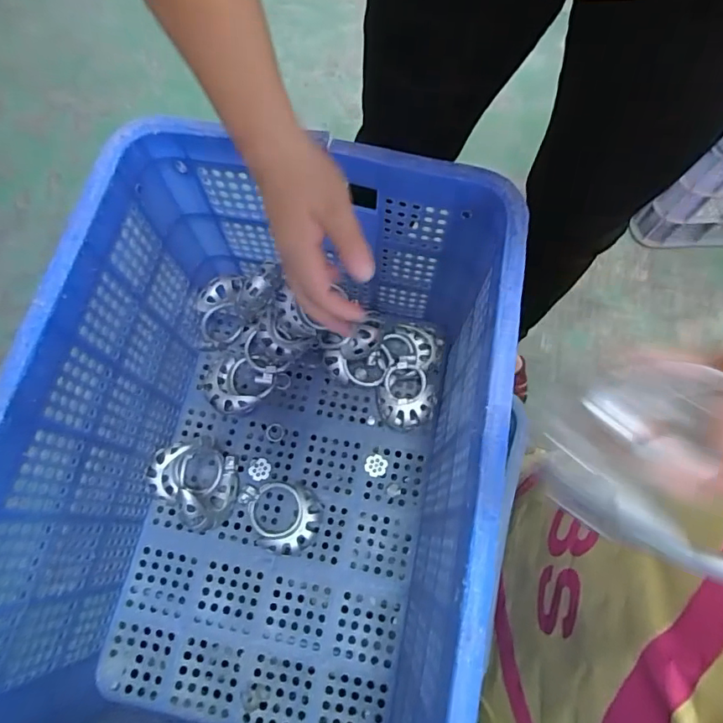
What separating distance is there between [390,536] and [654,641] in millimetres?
302

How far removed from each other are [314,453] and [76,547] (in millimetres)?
263

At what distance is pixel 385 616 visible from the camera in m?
0.54

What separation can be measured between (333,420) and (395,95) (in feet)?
1.26

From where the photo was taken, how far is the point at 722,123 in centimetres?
42.6

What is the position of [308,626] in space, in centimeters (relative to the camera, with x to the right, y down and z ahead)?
(-5.9, 29.3, 53.9)

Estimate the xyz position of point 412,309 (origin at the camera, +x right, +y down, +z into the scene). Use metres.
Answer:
(0.065, -0.066, 0.623)

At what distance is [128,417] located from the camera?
50.3cm

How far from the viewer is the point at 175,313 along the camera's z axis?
0.56 m

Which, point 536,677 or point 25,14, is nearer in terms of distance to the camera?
point 536,677

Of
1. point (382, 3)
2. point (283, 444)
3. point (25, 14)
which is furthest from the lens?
point (25, 14)

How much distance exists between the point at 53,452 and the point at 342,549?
0.32 m

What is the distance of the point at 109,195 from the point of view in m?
0.40

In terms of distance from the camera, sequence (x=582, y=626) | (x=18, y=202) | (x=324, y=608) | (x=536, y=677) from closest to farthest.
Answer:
(x=582, y=626) < (x=536, y=677) < (x=324, y=608) < (x=18, y=202)

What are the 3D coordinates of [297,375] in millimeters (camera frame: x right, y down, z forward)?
(-84, 18, 639)

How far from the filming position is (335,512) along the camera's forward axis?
58.2 cm

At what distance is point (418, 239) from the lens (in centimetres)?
48.1

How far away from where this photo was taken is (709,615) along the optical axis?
28.9 cm

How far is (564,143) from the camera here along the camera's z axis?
0.52 metres

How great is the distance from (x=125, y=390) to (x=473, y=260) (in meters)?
0.37

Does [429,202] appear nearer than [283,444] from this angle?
Yes

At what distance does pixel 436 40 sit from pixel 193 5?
1.021ft

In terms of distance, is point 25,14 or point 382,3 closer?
point 382,3
